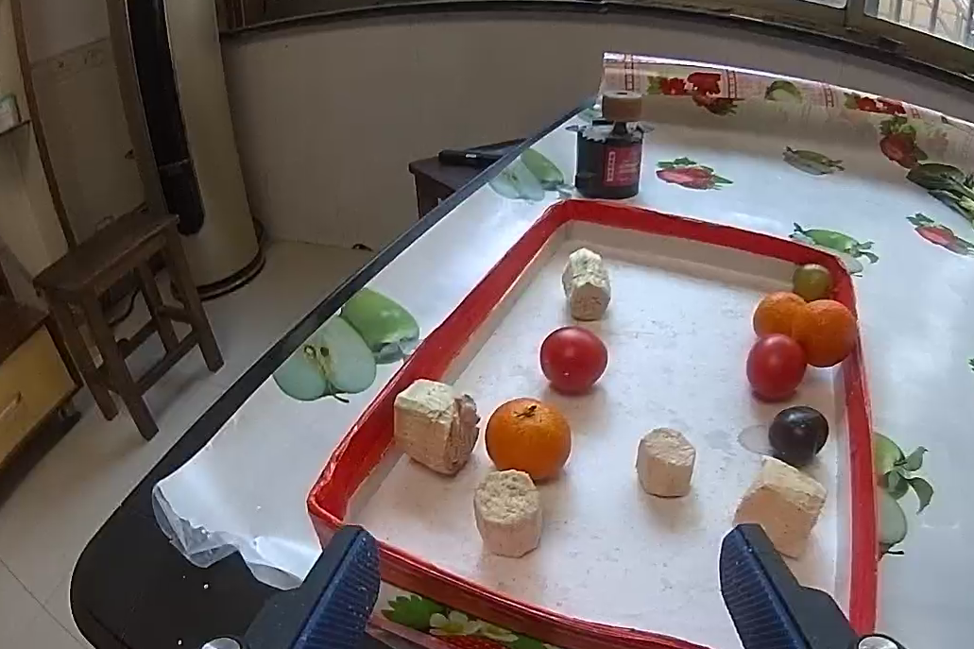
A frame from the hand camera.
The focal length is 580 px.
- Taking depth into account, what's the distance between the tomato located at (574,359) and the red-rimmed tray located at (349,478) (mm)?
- 117 mm
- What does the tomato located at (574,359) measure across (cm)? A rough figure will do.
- 3 cm
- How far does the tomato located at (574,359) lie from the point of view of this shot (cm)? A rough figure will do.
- 27 cm
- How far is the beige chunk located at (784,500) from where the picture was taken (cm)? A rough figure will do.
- 20 cm
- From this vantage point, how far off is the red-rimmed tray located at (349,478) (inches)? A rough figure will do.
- 9 in
